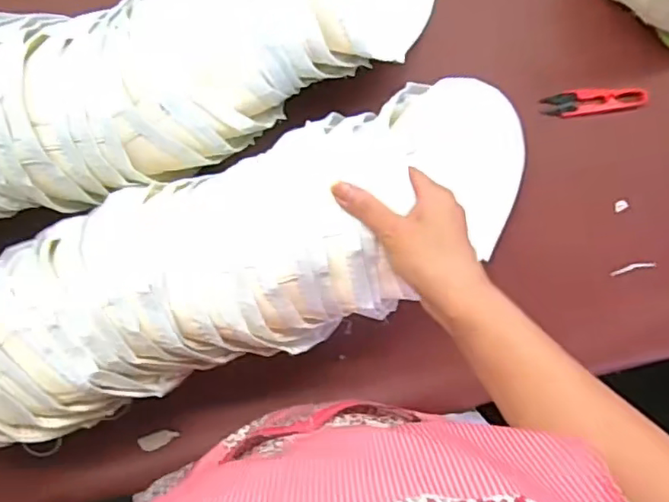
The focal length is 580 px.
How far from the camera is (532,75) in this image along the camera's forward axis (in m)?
0.65

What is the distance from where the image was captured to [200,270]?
0.46m

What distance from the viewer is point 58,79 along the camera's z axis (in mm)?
455

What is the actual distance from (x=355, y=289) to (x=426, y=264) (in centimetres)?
7.5

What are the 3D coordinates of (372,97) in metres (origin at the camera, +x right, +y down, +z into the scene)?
(0.035, -0.151, 0.581)

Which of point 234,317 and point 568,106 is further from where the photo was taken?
point 568,106

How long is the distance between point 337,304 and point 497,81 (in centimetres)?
31.0

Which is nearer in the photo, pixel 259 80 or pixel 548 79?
pixel 259 80

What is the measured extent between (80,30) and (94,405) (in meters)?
0.34

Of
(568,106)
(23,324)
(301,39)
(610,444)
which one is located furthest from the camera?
(568,106)

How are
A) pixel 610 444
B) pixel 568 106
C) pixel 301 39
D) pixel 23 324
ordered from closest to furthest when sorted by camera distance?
pixel 610 444, pixel 23 324, pixel 301 39, pixel 568 106

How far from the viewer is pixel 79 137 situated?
469mm

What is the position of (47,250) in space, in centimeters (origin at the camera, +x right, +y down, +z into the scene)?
(-25.1, -0.1, 47.9)

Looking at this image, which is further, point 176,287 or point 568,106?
point 568,106

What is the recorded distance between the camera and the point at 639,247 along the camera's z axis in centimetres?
65.7

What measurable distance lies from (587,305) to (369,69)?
0.33m

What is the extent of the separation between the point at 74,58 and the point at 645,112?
0.57m

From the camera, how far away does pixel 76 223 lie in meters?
0.48

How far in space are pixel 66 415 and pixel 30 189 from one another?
0.21 metres

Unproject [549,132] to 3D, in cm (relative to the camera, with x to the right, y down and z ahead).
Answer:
(22.2, -12.5, 65.2)

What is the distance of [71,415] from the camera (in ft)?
1.63

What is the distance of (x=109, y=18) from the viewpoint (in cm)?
47.6

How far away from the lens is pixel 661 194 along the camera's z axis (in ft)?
2.16
